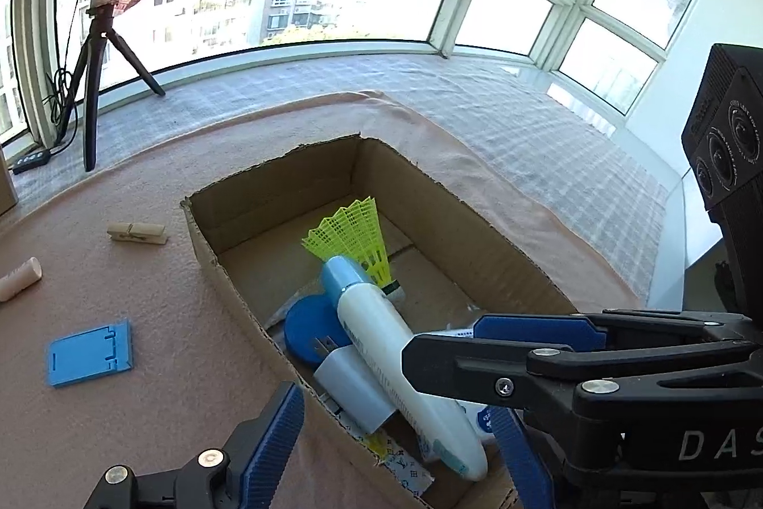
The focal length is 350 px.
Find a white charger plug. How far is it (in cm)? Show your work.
Position in the image: (353, 388)
Edge pixels: (327, 355), (386, 419)
Span in pixels = √((386 − 327)² + (419 − 355)²) = 87 px
Physical span ≈ 4.7 cm
Depth = focal length × physical span / span in pixels = 350 × 4.7 / 87 = 18.9 cm
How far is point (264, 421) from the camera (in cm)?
9.2
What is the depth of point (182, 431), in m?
0.172
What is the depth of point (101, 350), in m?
0.174
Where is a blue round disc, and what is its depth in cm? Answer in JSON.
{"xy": [308, 325], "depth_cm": 21.8}
